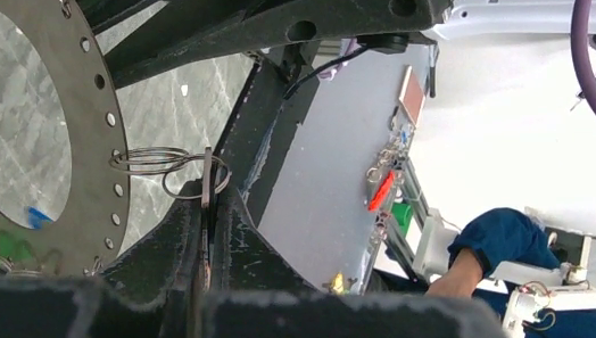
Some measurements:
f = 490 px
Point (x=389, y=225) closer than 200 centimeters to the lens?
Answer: Yes
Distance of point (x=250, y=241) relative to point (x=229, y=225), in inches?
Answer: 0.4 inches
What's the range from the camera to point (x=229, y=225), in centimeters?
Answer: 10.6 centimeters
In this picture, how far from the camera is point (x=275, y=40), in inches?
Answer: 6.4 inches
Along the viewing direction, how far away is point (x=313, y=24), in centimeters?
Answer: 16.2 centimeters
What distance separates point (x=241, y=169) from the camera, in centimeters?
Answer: 52.7 centimeters
